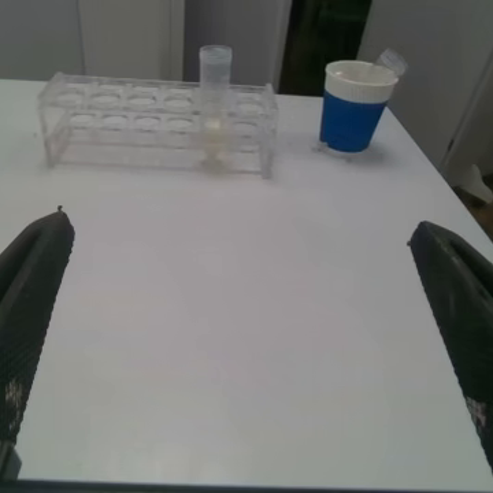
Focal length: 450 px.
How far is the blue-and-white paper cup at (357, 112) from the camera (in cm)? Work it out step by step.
Physical span ≈ 10.0 cm
Edges: (354, 151), (363, 62)
Span in the image = √((363 - 354)² + (151 - 62)²) = 89 px
Distance = focal length × physical span / span in the image = 450 × 10.0 / 89 = 50.6 cm
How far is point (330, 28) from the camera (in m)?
2.442
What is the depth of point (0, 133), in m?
0.525
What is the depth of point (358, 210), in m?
0.436
